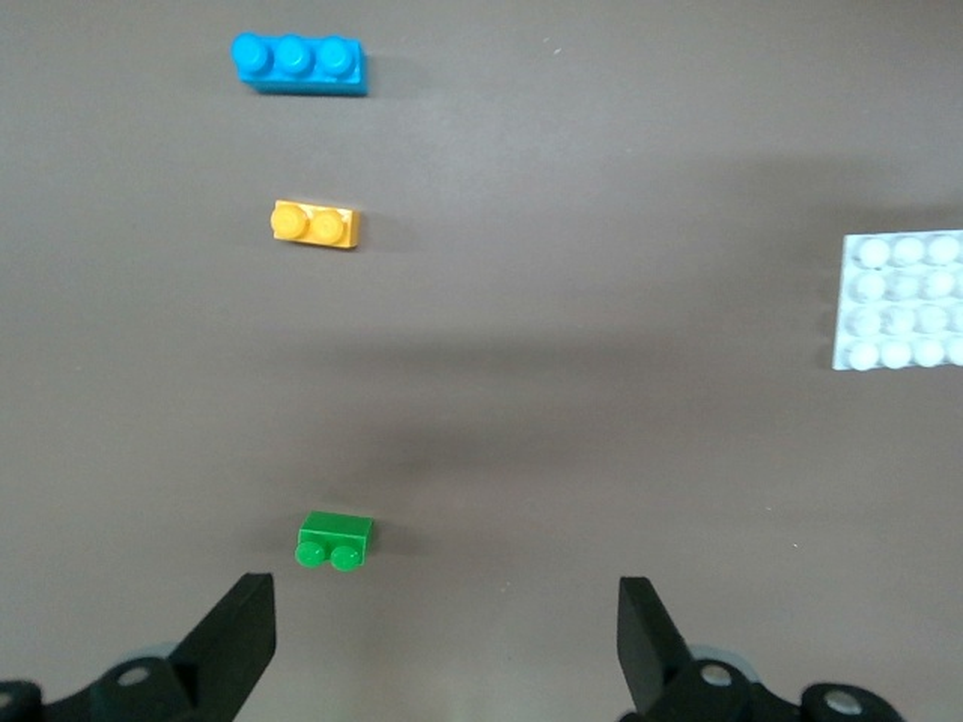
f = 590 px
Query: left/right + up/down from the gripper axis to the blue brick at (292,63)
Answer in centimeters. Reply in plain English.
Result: The sideways and vertical offset from the gripper's axis to the blue brick at (292,63) is 13.5 centimeters to the left and 26.4 centimeters up.
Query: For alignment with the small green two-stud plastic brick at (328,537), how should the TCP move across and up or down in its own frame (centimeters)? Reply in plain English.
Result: The sideways and vertical offset from the gripper's axis to the small green two-stud plastic brick at (328,537) is 13.7 centimeters to the left and 12.8 centimeters down.
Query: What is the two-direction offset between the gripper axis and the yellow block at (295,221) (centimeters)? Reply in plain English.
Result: In the gripper's frame, pointing the fingers straight at the yellow block at (295,221) calls for a shift of 14.2 centimeters to the left and 15.1 centimeters up.
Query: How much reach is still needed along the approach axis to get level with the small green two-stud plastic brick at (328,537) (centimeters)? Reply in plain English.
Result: The axial distance from the jaws to the small green two-stud plastic brick at (328,537) is 36.6 centimeters.
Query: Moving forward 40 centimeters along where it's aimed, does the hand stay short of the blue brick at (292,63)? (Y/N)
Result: N
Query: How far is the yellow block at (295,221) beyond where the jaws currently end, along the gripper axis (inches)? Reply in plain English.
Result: In the pointing direction, the distance still to close between the jaws and the yellow block at (295,221) is 12.3 inches.
